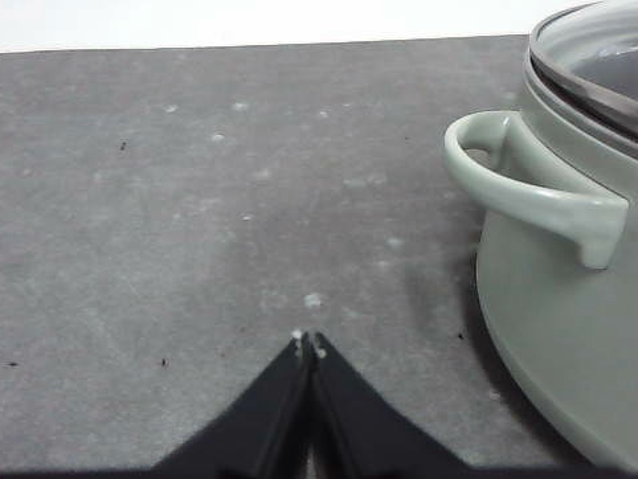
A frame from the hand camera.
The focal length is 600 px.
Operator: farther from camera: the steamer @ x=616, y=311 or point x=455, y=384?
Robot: Point x=455, y=384.
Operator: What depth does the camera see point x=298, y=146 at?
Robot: Approx. 19.2 in.
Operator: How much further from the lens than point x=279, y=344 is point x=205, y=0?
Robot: Approx. 15.5 in.
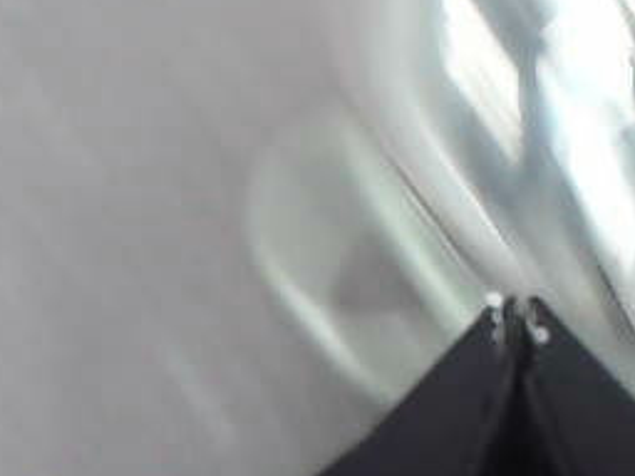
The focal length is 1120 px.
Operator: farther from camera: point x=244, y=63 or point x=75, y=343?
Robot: Point x=244, y=63.
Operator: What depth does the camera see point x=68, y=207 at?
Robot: Approx. 19.3 in.
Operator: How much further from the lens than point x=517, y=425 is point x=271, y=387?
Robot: Approx. 11.8 in.
